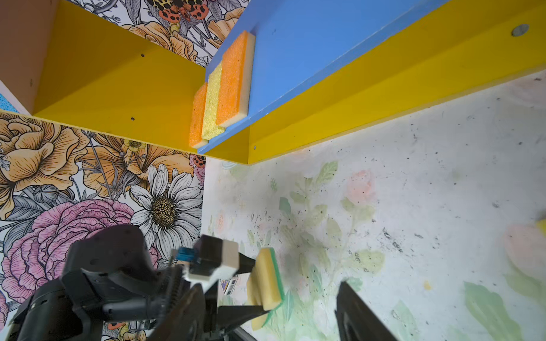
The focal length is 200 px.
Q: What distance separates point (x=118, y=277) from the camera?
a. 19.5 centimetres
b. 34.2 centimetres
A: a
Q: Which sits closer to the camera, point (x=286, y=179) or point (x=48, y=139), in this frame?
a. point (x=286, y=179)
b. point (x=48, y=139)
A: a
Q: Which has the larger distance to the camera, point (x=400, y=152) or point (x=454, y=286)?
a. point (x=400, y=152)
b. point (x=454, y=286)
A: a
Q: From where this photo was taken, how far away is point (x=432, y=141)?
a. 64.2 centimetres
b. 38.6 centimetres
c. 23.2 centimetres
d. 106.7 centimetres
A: c
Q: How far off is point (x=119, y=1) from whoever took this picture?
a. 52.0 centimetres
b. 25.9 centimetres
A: a
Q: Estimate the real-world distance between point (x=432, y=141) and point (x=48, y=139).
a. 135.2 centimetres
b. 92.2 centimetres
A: b
